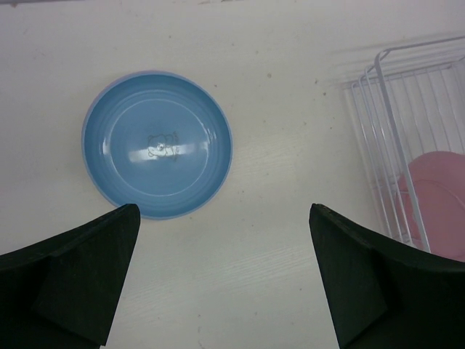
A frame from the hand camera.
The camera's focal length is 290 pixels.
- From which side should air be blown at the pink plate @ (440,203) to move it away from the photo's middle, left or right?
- left
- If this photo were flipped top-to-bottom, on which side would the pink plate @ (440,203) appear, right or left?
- right
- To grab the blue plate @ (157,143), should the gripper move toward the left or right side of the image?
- left
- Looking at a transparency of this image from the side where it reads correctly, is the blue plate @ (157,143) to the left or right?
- left
